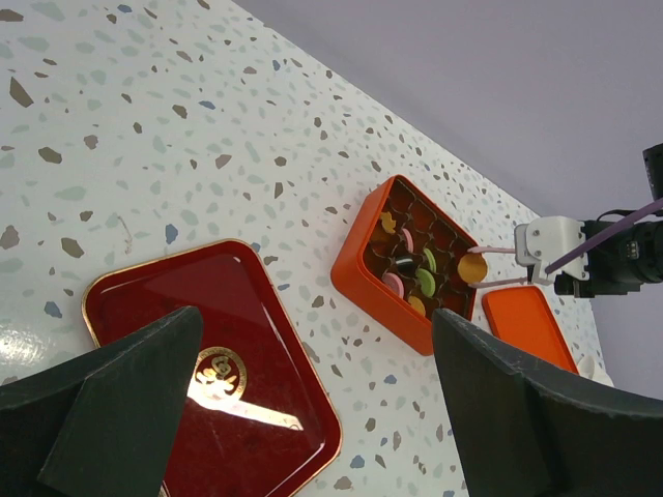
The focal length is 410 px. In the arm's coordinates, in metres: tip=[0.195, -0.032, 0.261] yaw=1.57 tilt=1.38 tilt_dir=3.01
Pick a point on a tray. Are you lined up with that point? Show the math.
Tray: at (259, 432)
Going straight down, the gripper lands at: (160, 403)
Error right in the image ≈ 0.091 m
Error up in the image ≈ -0.019 m
Image right, in the arm's axes = (cos(yaw), sin(yaw)) = (cos(1.57), sin(1.57)) = (0.001, 1.000)
Image up, in the arm's axes = (-sin(yaw), cos(yaw)) = (-1.000, 0.001)
Move = error right × image right + error up × image up = 0.091 × (0.001, 1.000) + (-0.019) × (-1.000, 0.001) = (0.019, 0.091) m
Target = tip + move = (0.195, -0.032) + (0.019, 0.091) = (0.214, 0.059) m
Distance to move = √(0.019² + 0.091²) = 0.093 m
Lined up (within 0.02 m)? 0.093 ≥ 0.02, so no
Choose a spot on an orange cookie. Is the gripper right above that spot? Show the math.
Orange cookie: at (472, 268)
Going straight down, the gripper lands at: (160, 403)
Error right in the image ≈ 0.355 m
Error up in the image ≈ 0.190 m
Image right, in the arm's axes = (cos(yaw), sin(yaw)) = (cos(1.57), sin(1.57)) = (0.001, 1.000)
Image up, in the arm's axes = (-sin(yaw), cos(yaw)) = (-1.000, 0.001)
Move = error right × image right + error up × image up = 0.355 × (0.001, 1.000) + 0.190 × (-1.000, 0.001) = (-0.190, 0.355) m
Target = tip + move = (0.195, -0.032) + (-0.190, 0.355) = (0.005, 0.323) m
Distance to move = √((-0.190)² + 0.355²) = 0.403 m
Lined up (within 0.02 m)? 0.403 ≥ 0.02, so no
